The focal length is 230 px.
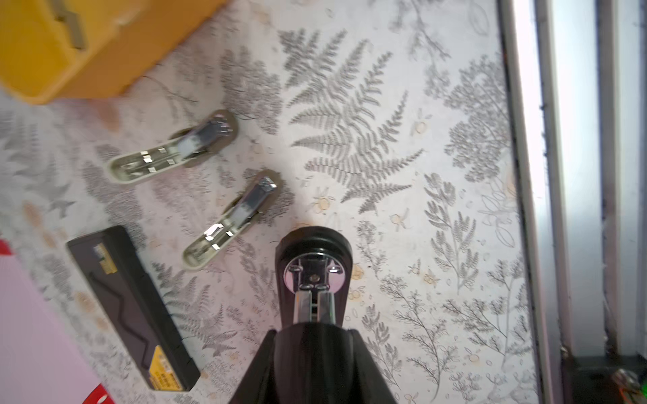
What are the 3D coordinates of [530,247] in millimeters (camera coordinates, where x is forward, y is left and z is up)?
(185, -177, -28)

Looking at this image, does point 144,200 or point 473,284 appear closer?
point 473,284

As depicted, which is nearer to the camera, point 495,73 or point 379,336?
point 495,73

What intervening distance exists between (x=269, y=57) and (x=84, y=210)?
12.71 inches

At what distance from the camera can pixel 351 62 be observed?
0.176 metres

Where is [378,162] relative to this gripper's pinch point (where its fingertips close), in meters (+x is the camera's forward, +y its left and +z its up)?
(0.099, -0.055, 0.090)

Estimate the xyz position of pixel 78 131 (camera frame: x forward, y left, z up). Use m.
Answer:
(0.267, 0.279, 0.090)

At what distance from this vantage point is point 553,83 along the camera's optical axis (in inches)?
5.95

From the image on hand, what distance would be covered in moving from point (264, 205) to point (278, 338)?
152mm

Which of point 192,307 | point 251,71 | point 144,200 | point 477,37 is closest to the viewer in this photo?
point 477,37

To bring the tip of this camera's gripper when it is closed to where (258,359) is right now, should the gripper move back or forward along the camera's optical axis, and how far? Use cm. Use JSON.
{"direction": "back", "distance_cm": 1.9}

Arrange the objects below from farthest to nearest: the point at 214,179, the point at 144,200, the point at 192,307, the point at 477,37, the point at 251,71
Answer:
the point at 192,307 → the point at 144,200 → the point at 214,179 → the point at 251,71 → the point at 477,37

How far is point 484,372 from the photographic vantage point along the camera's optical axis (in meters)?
0.229

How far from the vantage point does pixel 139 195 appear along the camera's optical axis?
0.275 m

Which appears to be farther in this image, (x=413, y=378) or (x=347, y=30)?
(x=413, y=378)

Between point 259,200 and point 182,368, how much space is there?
11.49 inches

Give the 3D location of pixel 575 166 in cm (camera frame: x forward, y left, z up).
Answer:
(16.1, -18.6, 3.0)

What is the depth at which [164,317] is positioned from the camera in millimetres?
321

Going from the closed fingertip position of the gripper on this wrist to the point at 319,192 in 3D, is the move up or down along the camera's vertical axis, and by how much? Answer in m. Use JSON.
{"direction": "up", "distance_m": 0.067}

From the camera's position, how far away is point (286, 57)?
186 mm

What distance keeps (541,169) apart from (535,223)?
41mm

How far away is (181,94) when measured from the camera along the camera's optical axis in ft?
0.721

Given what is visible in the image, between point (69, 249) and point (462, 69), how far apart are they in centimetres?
47.5

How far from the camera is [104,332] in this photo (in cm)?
39.2

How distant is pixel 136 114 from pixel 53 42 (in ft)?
0.307

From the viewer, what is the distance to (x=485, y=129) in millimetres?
168

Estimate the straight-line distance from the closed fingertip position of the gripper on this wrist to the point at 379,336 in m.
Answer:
0.187
